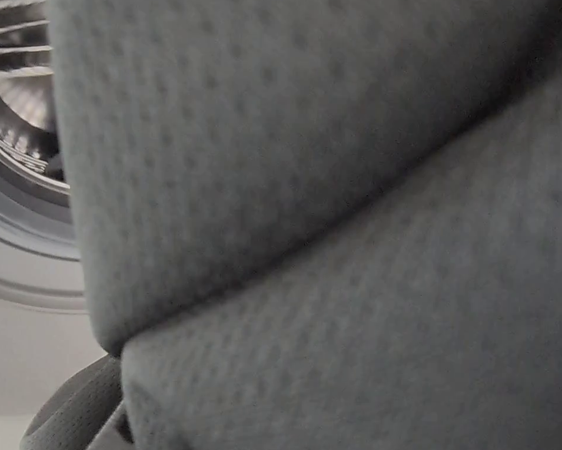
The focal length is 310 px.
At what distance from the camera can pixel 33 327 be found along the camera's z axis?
217 mm

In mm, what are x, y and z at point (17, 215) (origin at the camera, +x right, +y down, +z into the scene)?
(-183, 0, 164)

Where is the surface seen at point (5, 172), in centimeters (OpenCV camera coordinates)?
(-21.7, -3.4, 17.7)

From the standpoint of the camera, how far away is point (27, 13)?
0.243m

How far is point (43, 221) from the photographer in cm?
18.0

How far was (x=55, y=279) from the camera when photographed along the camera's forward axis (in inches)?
8.27

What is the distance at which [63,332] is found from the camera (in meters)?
0.241

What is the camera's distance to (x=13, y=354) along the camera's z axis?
0.718ft

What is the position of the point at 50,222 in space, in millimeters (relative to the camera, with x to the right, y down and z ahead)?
(-168, 4, 185)

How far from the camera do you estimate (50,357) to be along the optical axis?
0.818 ft

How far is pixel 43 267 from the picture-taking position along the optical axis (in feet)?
0.647

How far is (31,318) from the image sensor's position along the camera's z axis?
0.688ft
